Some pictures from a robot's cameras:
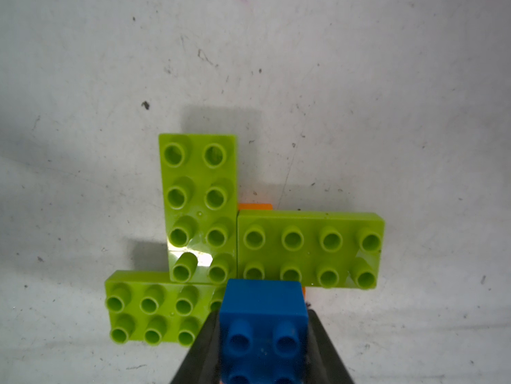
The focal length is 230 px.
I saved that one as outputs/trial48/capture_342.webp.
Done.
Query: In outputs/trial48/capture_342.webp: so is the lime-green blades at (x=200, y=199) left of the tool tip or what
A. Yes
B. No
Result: A
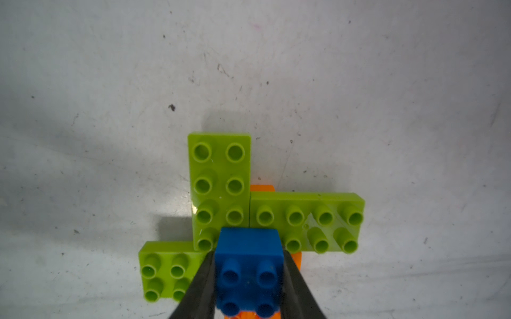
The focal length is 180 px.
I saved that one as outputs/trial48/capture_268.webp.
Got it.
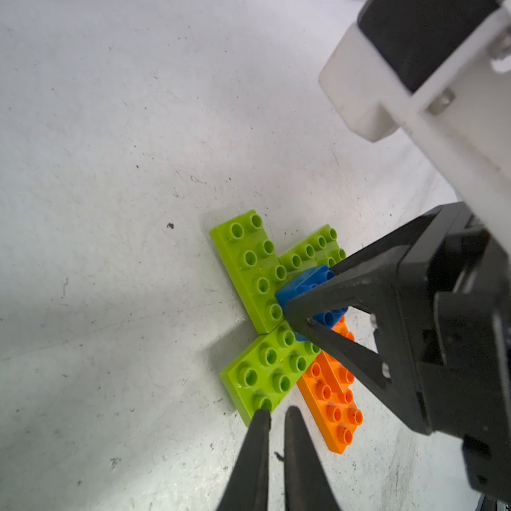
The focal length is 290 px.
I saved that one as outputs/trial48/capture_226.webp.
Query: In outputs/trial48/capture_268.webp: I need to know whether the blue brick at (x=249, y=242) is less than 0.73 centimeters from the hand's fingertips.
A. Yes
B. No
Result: B
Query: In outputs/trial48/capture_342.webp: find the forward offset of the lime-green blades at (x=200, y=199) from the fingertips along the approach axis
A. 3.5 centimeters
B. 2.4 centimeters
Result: B
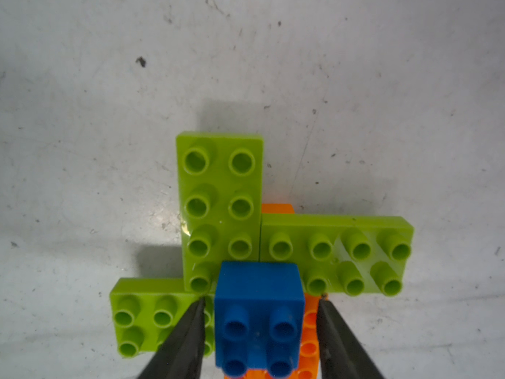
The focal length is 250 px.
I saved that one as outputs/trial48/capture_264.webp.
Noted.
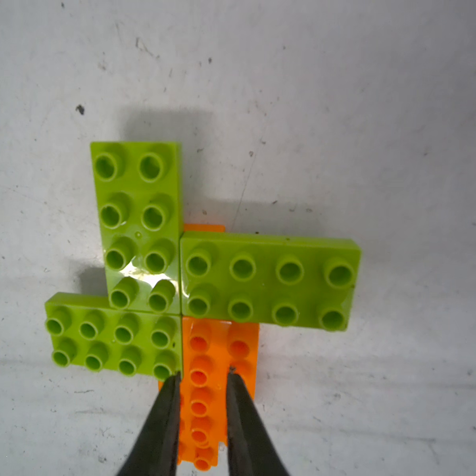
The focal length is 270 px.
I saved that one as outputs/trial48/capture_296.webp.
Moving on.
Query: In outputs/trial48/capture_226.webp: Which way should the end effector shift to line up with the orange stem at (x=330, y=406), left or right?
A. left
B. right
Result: B
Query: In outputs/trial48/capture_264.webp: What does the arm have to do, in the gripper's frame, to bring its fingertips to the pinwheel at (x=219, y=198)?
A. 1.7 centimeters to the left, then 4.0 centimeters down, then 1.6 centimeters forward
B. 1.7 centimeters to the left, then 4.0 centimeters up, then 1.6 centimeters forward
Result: B
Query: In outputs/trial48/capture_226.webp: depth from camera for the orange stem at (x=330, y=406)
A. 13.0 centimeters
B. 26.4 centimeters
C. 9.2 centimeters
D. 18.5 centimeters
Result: D
